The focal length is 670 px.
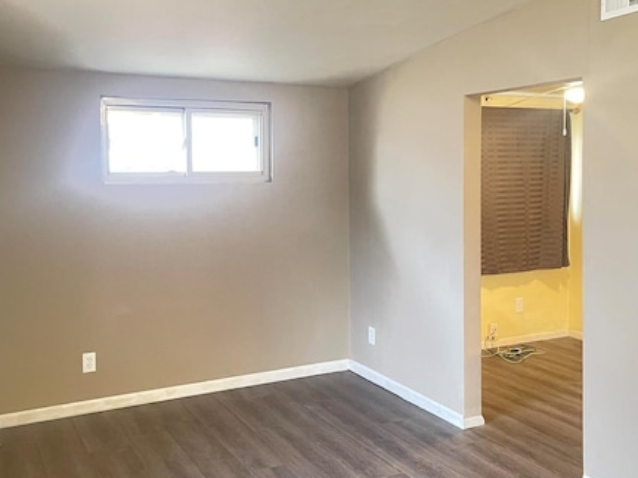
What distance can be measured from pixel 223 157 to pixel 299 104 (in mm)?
648

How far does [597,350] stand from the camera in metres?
2.99

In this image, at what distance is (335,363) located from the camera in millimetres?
4980

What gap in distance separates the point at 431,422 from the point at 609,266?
1550 mm

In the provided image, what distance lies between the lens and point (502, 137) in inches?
211

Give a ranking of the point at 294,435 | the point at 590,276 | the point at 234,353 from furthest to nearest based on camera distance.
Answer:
1. the point at 234,353
2. the point at 294,435
3. the point at 590,276

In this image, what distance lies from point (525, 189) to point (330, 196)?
1751mm

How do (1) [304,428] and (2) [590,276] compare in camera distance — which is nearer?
(2) [590,276]

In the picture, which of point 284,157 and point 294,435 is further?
point 284,157

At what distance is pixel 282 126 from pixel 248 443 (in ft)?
6.89

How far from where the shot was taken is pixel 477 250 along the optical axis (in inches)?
149

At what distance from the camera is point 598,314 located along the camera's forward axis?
9.76ft

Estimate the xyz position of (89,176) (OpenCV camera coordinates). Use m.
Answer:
(-1.38, -0.38, 4.09)

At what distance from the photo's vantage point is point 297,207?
4747 millimetres

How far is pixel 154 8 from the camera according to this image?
3043 millimetres

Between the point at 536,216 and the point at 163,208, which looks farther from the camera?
the point at 536,216

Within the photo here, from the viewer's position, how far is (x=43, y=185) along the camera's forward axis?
3991mm

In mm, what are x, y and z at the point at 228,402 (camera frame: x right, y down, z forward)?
(-576, 1036, 4389)

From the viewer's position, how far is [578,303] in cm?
588

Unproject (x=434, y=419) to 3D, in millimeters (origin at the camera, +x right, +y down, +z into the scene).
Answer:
(685, 1061, 4007)

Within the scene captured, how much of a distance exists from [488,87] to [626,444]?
1840mm

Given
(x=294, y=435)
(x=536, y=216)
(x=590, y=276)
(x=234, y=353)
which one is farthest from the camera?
(x=536, y=216)

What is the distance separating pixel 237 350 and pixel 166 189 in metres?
1.19
